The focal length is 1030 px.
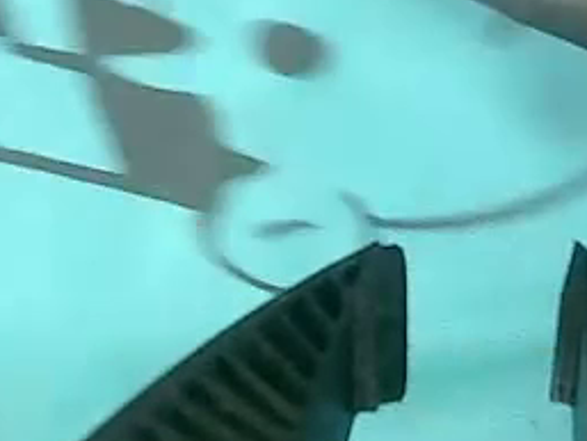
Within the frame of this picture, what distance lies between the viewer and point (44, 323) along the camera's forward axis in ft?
0.622

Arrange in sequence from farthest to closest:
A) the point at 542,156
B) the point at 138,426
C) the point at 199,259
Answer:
the point at 199,259 > the point at 542,156 > the point at 138,426

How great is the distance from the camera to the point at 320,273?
125mm

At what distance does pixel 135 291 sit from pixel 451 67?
6.8 cm

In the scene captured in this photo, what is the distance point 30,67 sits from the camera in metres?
0.163

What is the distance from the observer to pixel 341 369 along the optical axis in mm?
116

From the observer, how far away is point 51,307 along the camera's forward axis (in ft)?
0.615

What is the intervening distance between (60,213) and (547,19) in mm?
85

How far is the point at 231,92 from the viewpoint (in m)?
0.161

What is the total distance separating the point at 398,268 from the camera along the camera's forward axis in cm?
12.8

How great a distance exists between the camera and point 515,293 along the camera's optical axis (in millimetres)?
172

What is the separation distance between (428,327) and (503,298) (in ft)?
0.047

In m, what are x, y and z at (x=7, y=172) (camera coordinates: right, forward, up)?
(-0.044, 0.174, 0.008)

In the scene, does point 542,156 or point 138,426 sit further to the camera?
point 542,156

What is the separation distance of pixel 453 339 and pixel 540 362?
0.052 ft

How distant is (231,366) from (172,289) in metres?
0.074

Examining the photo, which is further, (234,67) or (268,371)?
(234,67)

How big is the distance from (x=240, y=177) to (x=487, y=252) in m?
0.042

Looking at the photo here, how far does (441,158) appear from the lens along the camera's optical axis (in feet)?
0.529

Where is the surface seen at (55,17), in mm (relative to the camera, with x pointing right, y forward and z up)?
(-35, 158, 30)

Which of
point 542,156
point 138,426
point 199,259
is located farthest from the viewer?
point 199,259

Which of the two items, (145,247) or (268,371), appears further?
(145,247)

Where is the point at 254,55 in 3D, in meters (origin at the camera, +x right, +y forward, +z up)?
(-0.006, 0.157, 0.025)
